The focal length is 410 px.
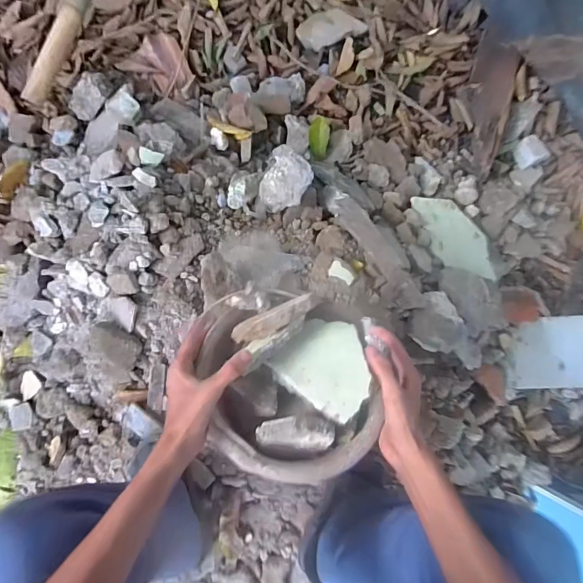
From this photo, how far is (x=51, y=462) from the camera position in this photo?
812 millimetres

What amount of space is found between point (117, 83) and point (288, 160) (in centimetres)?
51.4

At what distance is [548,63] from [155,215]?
102.4 cm

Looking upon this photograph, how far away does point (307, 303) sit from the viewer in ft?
1.546

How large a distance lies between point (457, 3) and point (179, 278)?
110.9cm

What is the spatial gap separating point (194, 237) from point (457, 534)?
64.4 cm

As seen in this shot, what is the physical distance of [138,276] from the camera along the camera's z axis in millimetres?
751

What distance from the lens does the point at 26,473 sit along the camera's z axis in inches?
34.25

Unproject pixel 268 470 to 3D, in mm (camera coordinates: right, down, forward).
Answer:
(-26, 199, 451)

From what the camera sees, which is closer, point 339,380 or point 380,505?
point 339,380

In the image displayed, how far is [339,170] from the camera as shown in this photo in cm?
102.0

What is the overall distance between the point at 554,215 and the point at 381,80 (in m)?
0.617

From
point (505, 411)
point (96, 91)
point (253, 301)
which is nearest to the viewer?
point (253, 301)

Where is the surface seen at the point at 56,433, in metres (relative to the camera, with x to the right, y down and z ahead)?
(-0.482, 0.291, 0.831)

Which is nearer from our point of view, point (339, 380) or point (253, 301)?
point (339, 380)

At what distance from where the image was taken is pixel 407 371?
494 mm

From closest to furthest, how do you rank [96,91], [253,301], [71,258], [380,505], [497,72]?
1. [253,301]
2. [380,505]
3. [71,258]
4. [96,91]
5. [497,72]

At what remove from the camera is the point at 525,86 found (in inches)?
40.68

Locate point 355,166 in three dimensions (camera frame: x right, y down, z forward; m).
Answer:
(0.159, -0.311, 1.011)

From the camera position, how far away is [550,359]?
3.575 feet

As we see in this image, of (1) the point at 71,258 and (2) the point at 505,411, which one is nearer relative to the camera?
(1) the point at 71,258

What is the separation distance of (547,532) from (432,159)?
880 millimetres

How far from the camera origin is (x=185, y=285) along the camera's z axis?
2.494 feet
